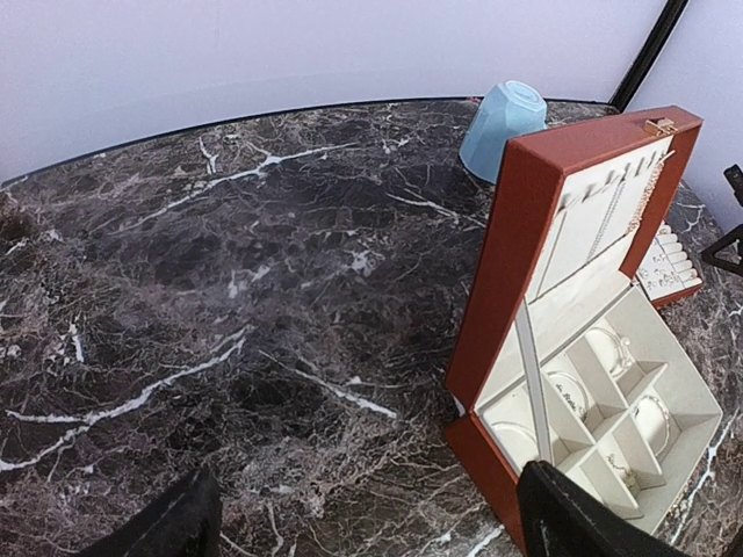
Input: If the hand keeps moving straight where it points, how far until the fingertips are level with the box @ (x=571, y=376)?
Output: 19.6 centimeters
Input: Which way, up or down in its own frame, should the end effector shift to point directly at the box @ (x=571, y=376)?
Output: Down
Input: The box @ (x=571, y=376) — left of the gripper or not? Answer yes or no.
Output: No
